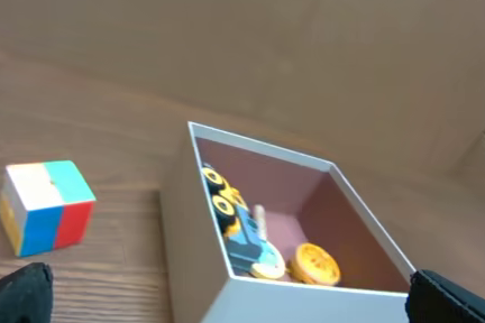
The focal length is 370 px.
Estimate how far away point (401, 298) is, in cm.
27.6
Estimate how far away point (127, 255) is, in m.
0.310
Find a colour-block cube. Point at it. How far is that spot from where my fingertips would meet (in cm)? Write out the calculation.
Where the fingertips would meet: at (227, 281), depth ~ 9.5 cm
Colour-block cube: at (46, 195), depth ~ 25.9 cm
Forward = object depth - fingertip depth = 25.9 - 9.5 = 16.4 cm
Right of the fingertips ~ -13.1 cm
Down from the fingertips ~ -0.3 cm
Distance = sqrt(forward**2 + right**2 + down**2) = sqrt(16.4**2 + (-13.1)**2 + (-0.3)**2) = 21.0 cm
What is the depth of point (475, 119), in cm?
92.0
